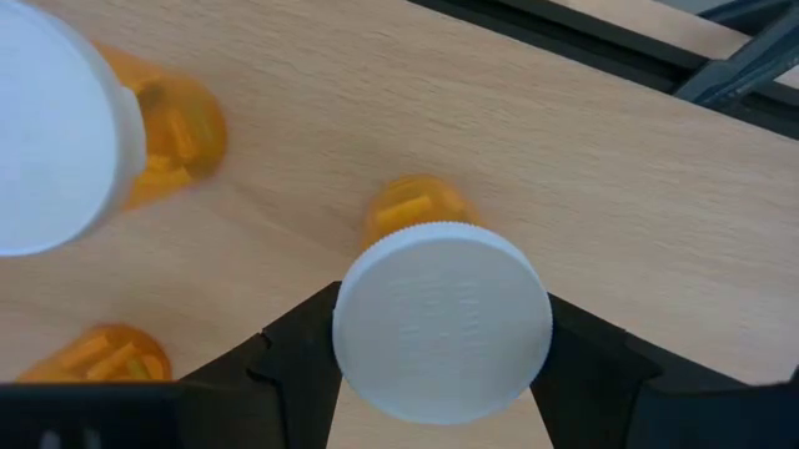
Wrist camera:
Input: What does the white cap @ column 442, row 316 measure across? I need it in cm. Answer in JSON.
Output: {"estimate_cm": 4.3}
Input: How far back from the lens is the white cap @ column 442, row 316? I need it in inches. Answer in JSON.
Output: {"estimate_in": 3.1}
